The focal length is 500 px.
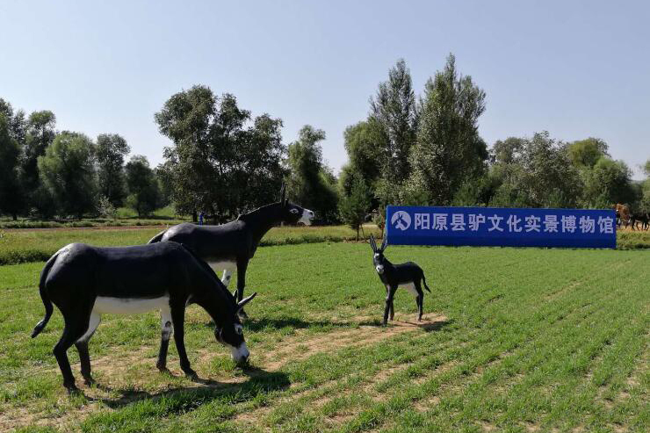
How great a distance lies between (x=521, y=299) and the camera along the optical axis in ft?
43.7

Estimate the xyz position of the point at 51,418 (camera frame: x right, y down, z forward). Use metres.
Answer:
(-3.15, 2.32, 5.72)

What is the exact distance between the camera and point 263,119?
4716cm

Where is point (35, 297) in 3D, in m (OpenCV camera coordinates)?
(-8.04, 2.24, 13.80)

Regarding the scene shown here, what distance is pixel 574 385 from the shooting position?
6902 millimetres

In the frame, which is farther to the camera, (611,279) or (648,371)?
(611,279)

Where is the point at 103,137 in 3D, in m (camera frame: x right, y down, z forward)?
(-34.20, -12.19, 76.62)

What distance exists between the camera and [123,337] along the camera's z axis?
31.0 feet

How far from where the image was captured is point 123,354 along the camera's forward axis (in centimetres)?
848

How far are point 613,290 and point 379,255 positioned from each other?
8727mm

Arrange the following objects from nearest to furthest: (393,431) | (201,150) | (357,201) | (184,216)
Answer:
(393,431) < (357,201) < (201,150) < (184,216)

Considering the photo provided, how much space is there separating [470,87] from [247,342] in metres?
40.7

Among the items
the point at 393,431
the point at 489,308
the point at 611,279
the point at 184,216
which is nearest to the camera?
the point at 393,431

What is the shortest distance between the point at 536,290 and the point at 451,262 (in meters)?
6.94

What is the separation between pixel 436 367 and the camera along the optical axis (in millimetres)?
7738

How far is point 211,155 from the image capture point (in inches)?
1727

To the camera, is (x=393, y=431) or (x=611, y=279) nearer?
(x=393, y=431)

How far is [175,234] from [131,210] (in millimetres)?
70258

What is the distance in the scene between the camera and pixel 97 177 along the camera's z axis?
73188 millimetres

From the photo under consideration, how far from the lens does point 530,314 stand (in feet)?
37.4

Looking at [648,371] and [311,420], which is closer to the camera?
[311,420]

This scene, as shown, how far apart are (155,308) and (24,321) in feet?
18.6

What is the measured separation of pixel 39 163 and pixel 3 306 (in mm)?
50322
